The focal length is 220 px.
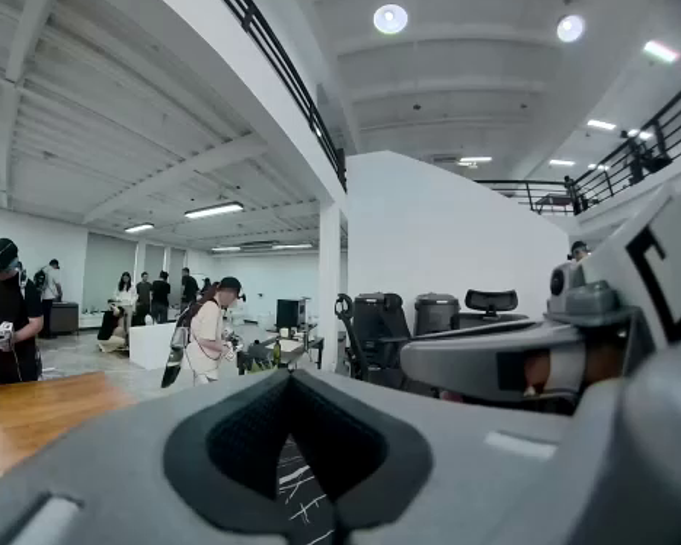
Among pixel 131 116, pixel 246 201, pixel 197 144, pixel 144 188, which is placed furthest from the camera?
pixel 246 201

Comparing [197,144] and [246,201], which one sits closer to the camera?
[197,144]

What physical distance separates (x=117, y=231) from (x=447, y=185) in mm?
6920

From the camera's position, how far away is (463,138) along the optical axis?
6.334m

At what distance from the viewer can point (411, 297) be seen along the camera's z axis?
11.887 ft

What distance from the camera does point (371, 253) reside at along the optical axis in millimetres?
3844

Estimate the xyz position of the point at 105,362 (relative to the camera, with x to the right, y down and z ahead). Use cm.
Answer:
(-366.5, 154.0, 213.9)

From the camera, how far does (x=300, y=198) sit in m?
3.531

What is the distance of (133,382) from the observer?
1.973 meters

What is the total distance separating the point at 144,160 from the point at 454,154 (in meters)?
8.964

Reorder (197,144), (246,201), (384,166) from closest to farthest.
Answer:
1. (197,144)
2. (246,201)
3. (384,166)

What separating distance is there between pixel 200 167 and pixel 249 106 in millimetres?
1199

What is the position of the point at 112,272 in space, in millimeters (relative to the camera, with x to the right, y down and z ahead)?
(-5046, 30, 3309)

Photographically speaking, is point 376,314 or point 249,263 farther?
point 249,263

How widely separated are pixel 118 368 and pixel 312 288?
4.559 meters

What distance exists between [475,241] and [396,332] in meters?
2.410

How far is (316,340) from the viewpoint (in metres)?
2.446

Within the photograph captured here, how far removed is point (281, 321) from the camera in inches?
139.03

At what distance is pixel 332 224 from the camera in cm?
313.4

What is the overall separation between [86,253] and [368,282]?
5.997 m

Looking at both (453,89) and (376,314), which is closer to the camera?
(376,314)

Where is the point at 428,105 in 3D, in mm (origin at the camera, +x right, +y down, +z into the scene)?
(2560, -4407, 5056)

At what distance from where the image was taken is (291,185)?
119.40 inches
